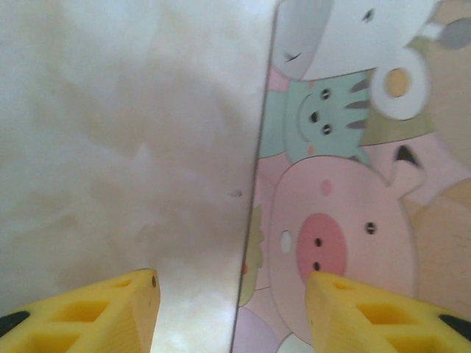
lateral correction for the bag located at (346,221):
right
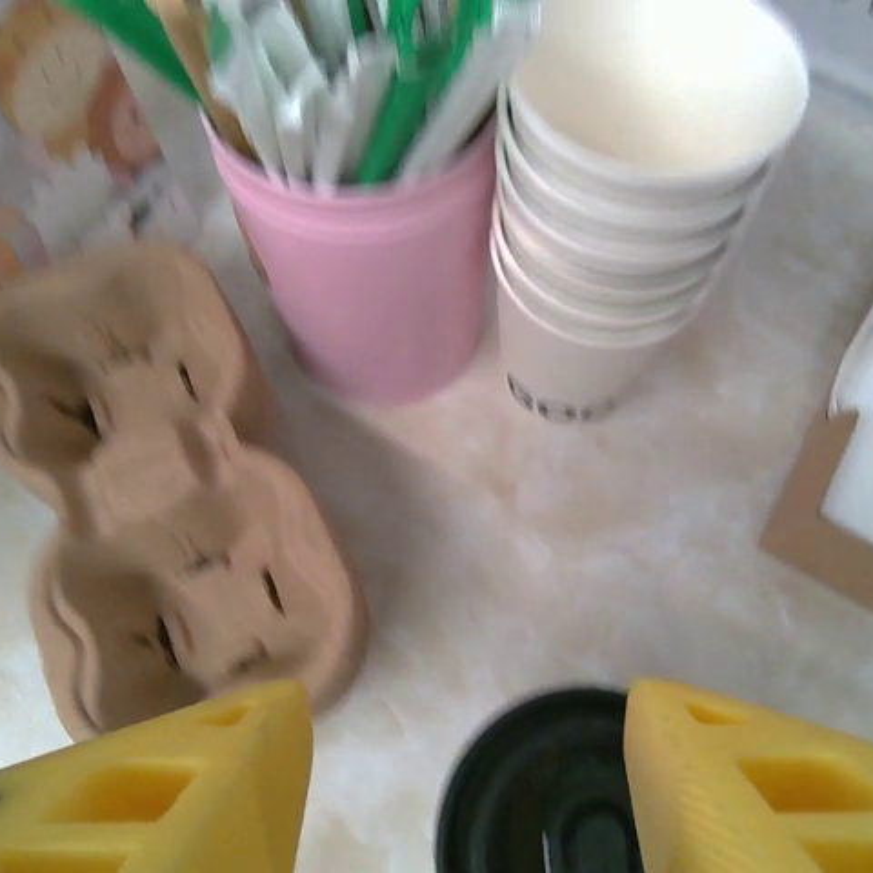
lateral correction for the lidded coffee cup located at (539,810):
right
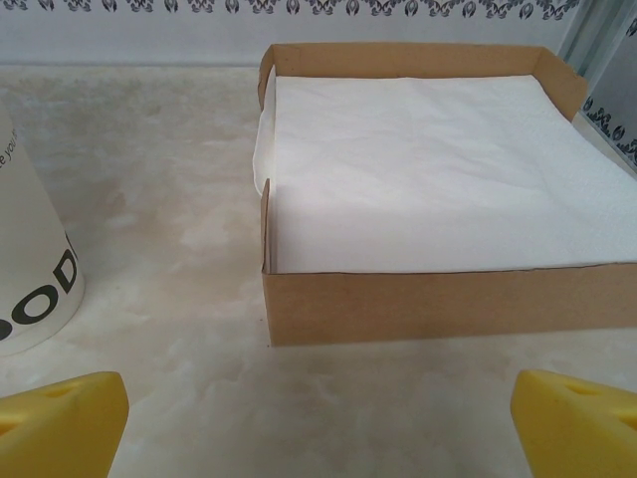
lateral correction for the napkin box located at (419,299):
right
